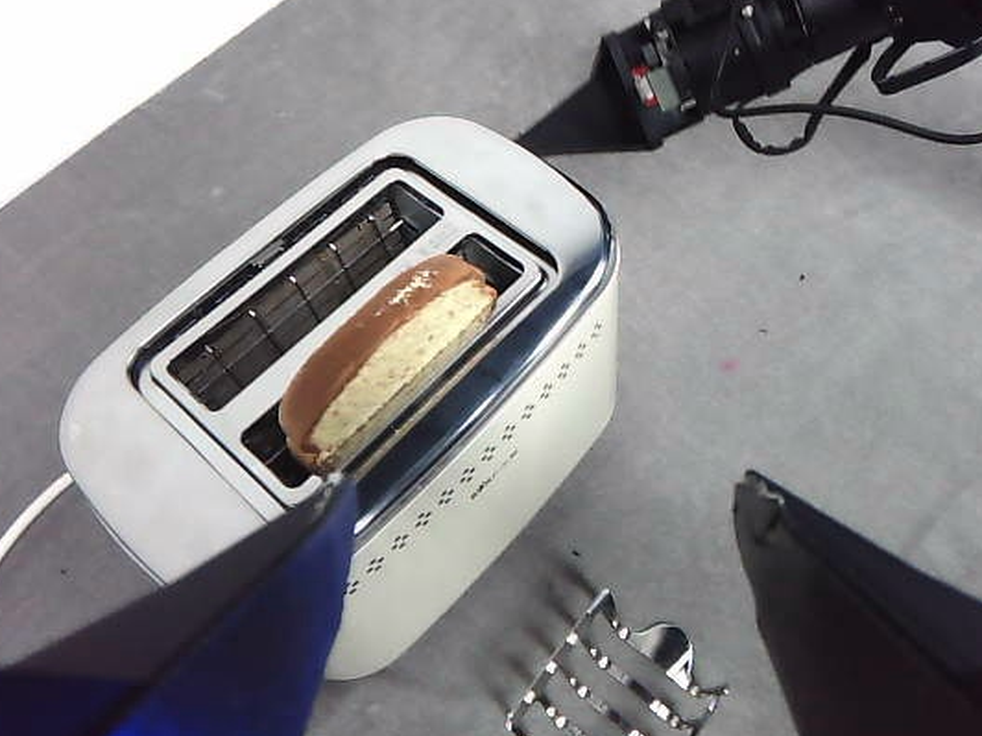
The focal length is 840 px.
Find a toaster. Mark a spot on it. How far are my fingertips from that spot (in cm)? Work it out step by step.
Where the fingertips would meet: at (546, 502), depth ≈ 13.3 cm
Toaster: at (174, 447), depth ≈ 35.2 cm
Ahead = object depth - fingertip depth = 35.2 - 13.3 = 21.9 cm
Right of the fingertips ≈ -15.6 cm
Down from the fingertips ≈ 2.1 cm
Distance = √(ahead² + right² + down²) = √(21.9² + (-15.6)² + 2.1²) = 27.0 cm
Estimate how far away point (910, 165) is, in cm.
63.3
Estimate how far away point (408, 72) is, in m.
0.715
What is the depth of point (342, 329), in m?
0.309
